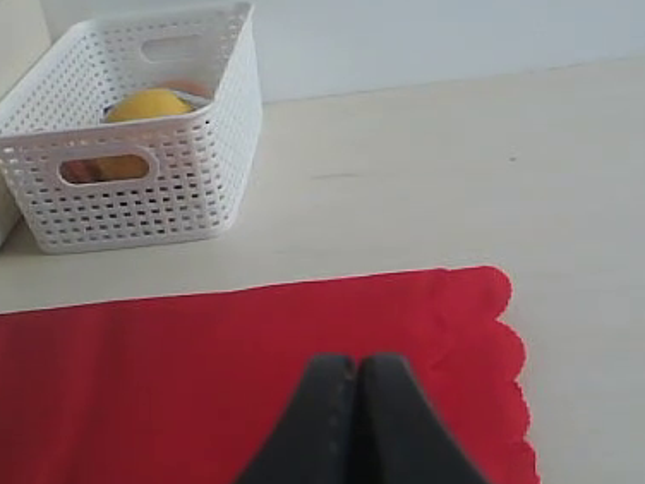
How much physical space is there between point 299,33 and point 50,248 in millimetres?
268

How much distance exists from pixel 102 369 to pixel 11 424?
0.155 ft

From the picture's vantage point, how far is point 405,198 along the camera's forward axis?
54.8 cm

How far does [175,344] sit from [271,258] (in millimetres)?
93

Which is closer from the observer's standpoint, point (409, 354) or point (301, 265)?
point (409, 354)

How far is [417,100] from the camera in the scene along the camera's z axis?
67.5 centimetres

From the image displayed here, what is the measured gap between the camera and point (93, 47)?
67.8 cm

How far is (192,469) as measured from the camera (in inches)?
14.67

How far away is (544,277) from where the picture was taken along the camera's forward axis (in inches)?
17.98

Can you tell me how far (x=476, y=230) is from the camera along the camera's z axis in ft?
1.65

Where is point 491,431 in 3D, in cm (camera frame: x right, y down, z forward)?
(7.1, 7.9, 35.9)

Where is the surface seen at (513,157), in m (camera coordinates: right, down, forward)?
(0.131, -0.058, 0.574)

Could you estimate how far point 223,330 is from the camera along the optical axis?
0.44 metres

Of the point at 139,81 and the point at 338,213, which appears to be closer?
the point at 338,213

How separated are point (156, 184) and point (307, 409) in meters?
0.43

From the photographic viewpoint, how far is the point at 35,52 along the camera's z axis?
2.022 feet

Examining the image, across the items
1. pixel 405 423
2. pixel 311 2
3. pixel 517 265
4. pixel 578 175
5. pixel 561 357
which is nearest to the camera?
pixel 405 423
